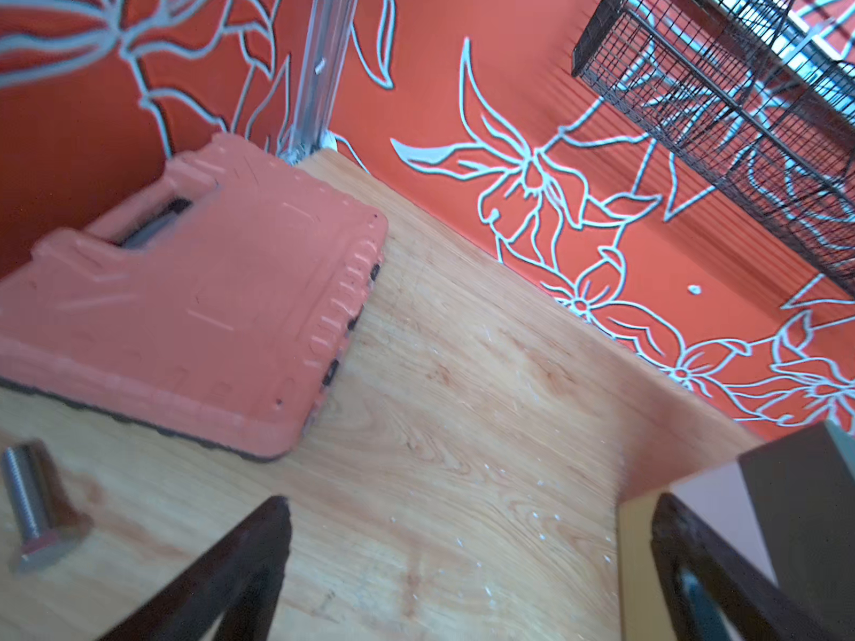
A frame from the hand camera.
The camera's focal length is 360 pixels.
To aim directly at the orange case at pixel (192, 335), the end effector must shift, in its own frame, down.
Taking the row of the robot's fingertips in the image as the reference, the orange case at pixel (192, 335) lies above it.
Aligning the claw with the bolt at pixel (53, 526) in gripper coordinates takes 229 mm to the left and 100 mm down.
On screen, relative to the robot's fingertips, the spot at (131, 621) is lower.
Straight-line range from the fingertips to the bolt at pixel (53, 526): 258 mm.
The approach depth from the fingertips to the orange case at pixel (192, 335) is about 146 mm.
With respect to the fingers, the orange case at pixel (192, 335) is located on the left.
